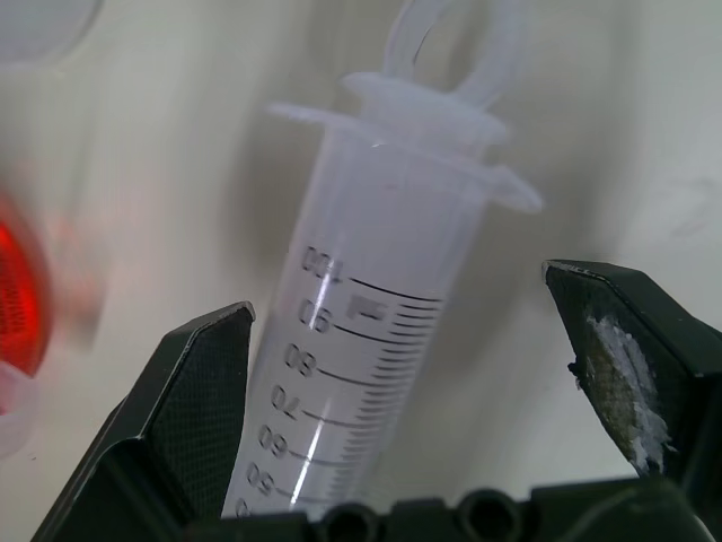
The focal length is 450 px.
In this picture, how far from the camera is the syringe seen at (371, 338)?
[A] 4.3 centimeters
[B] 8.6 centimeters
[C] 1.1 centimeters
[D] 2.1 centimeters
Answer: [B] 8.6 centimeters
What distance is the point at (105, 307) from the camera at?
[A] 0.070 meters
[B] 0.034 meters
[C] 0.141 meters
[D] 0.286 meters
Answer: [C] 0.141 meters
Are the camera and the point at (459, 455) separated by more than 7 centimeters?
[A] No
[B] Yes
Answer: [B] Yes
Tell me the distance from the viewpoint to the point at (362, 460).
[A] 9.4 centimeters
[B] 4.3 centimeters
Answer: [A] 9.4 centimeters
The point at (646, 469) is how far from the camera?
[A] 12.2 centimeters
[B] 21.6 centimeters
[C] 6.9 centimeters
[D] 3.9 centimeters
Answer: [C] 6.9 centimeters
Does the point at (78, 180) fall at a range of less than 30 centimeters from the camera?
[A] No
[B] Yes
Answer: [B] Yes
